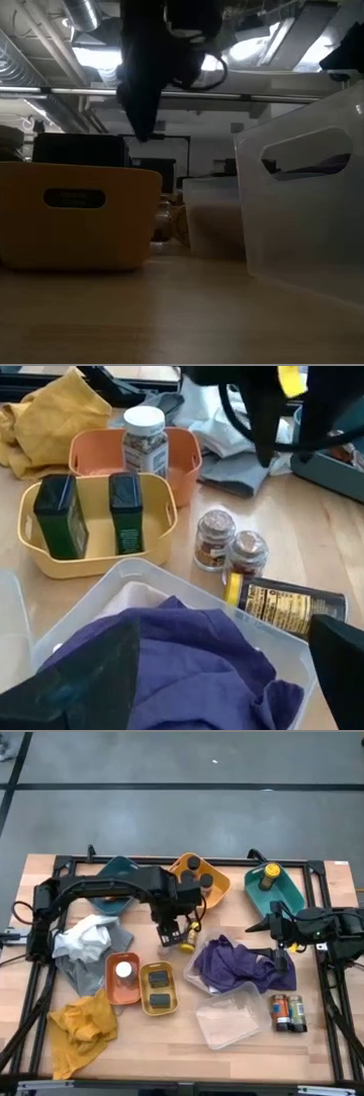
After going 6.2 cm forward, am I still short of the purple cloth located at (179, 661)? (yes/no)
Yes.

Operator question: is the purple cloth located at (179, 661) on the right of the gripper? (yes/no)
No.

